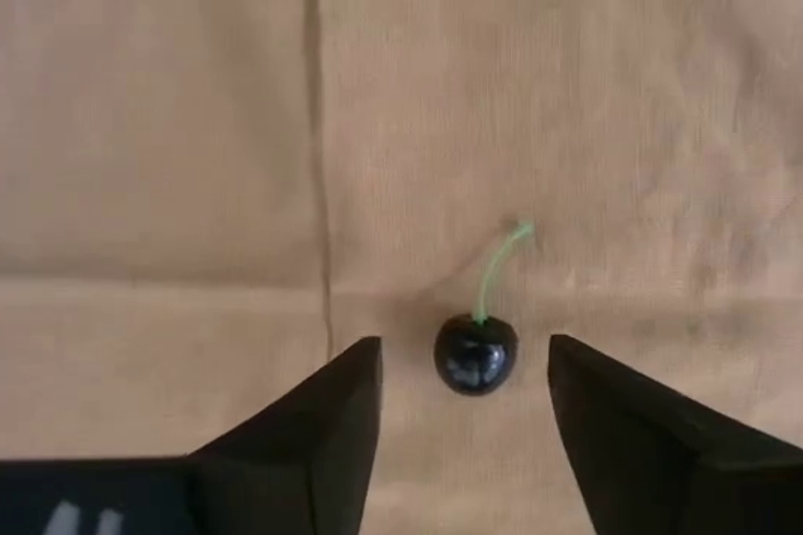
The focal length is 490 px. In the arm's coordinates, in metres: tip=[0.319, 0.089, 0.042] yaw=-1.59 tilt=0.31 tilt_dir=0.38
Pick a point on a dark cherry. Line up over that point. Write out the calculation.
Dark cherry: at (473, 354)
Where the gripper would land: (476, 326)
Offset right in the image ≈ -0.001 m
Offset up in the image ≈ -0.008 m
Image right, in the arm's axes = (cos(yaw), sin(yaw)) = (cos(-1.59), sin(-1.59)) = (-0.019, -1.000)
Image up, in the arm's axes = (-sin(yaw), cos(yaw)) = (1.000, -0.019)
Move = offset right × image right + offset up × image up = -0.001 × (-0.019, -1.000) + (-0.008) × (1.000, -0.019) = (-0.008, 0.001) m
New position = tip + move = (0.319, 0.089) + (-0.008, 0.001) = (0.311, 0.090) m
Length of the move = √((-0.008)² + 0.001²) = 0.008 m
Already lined up (within 0.02 m)? 0.008 < 0.02, so yes
